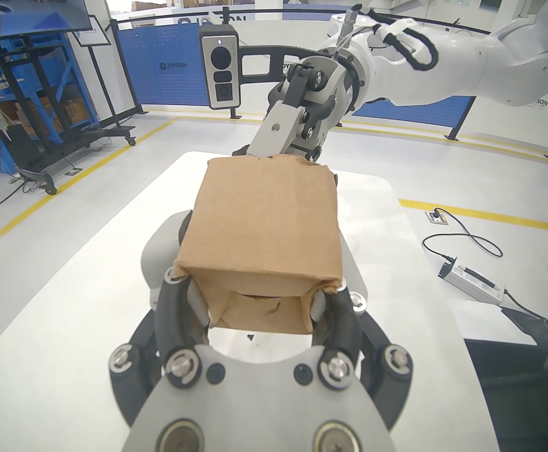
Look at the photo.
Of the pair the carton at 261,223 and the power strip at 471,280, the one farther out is the power strip.
